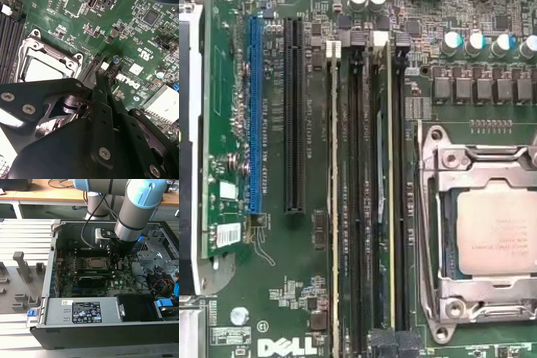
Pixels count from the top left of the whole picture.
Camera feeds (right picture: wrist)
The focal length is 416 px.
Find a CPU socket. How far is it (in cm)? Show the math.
Location: (500, 232)
Edge pixels: (492, 146), (500, 321)
Apparent size = √((500 - 492)² + (321 - 146)²) = 175 px
True size ≈ 8.3 cm
Distance = focal length · true size / apparent size = 416 · 8.3 / 175 = 19.7 cm
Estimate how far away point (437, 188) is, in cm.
19.4
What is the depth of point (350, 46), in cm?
18.9
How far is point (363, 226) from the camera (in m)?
0.192
